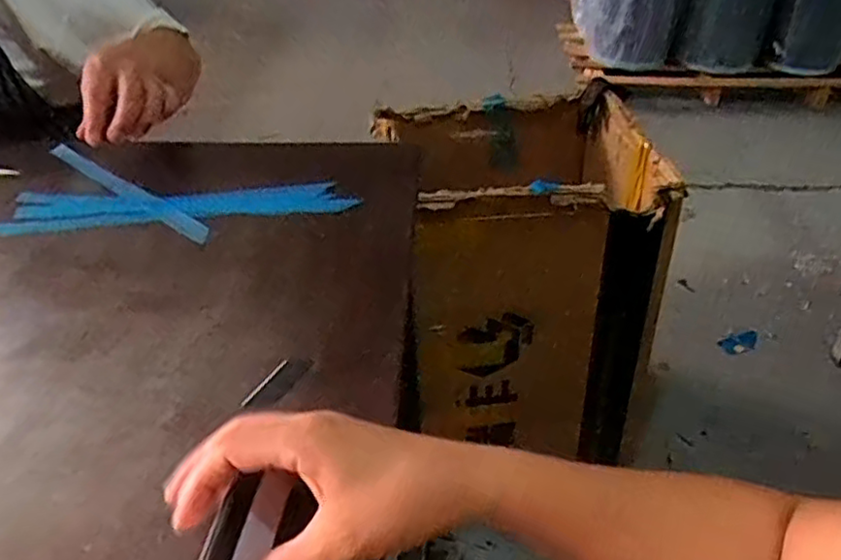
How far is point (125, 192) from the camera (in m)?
0.608
